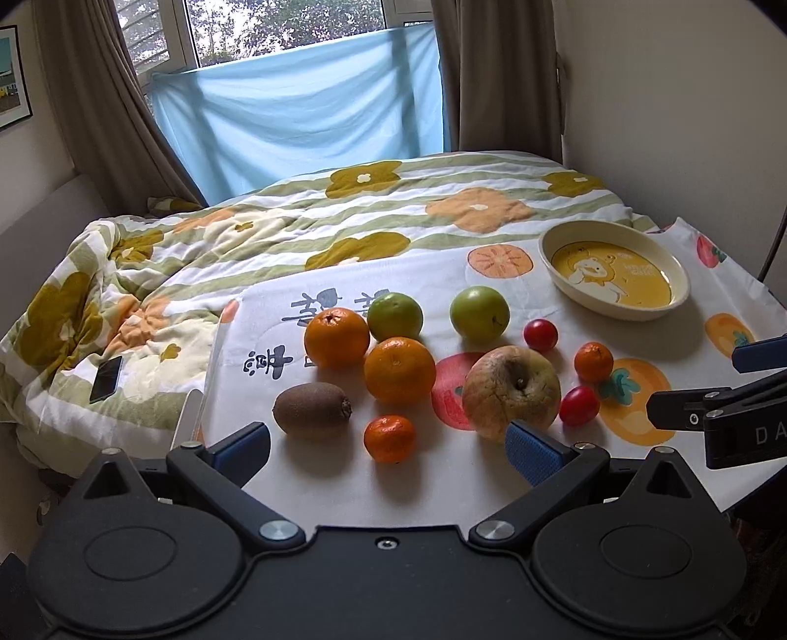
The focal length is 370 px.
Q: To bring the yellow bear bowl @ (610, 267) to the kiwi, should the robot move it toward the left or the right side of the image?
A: left
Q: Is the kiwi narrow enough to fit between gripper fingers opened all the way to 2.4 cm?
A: no
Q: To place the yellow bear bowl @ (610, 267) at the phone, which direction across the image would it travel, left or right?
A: left
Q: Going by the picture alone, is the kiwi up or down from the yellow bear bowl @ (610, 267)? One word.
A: down
